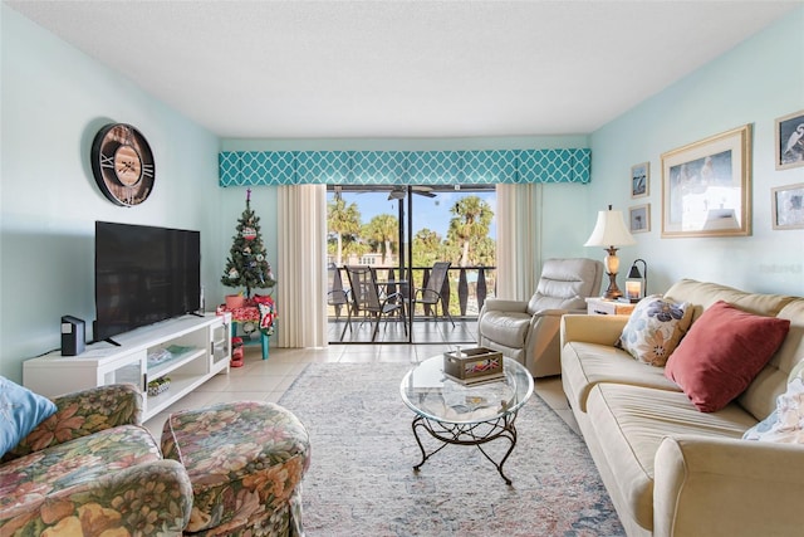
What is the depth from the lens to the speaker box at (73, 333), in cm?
217.2
